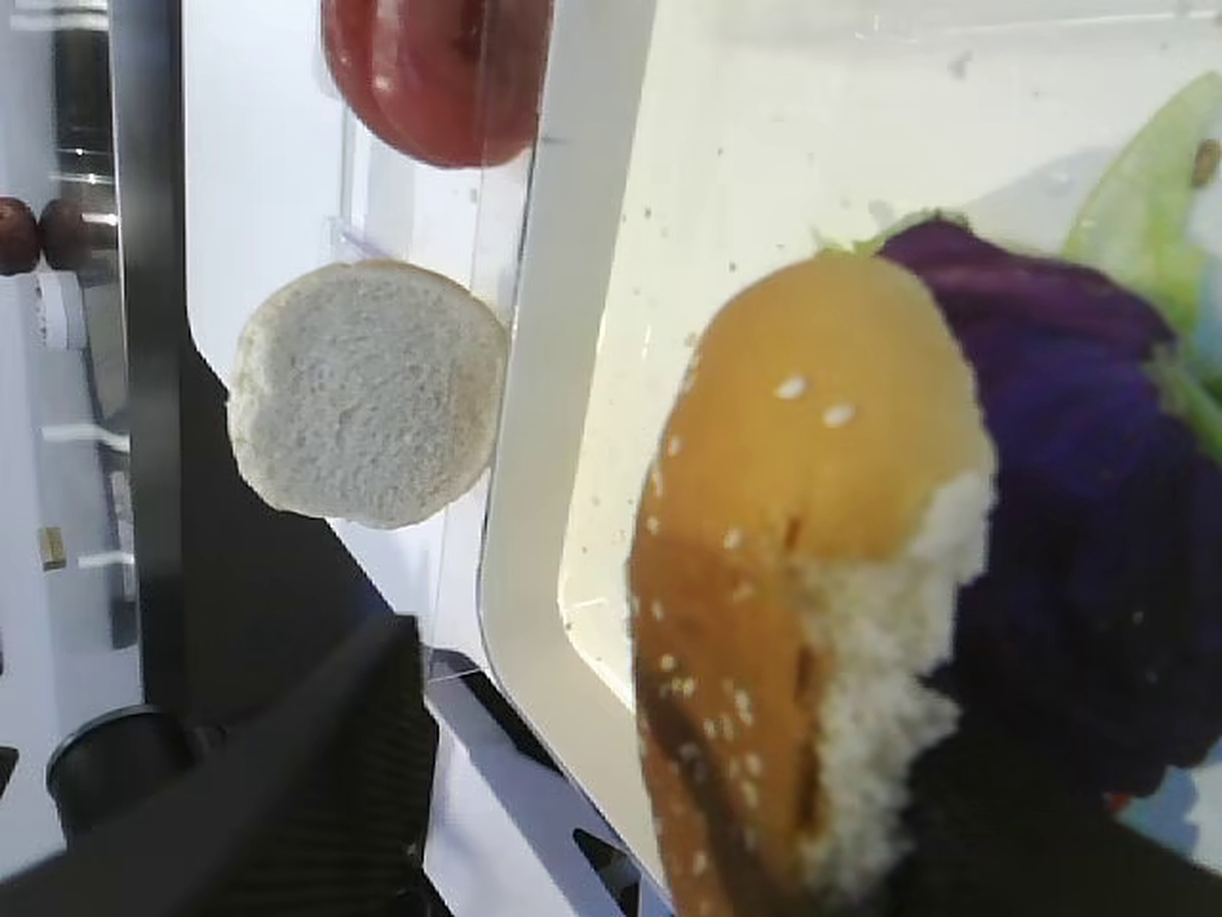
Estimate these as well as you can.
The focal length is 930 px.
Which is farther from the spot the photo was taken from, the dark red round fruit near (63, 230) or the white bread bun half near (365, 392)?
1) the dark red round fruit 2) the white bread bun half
1) the dark red round fruit

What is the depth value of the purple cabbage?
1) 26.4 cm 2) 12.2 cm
2) 12.2 cm

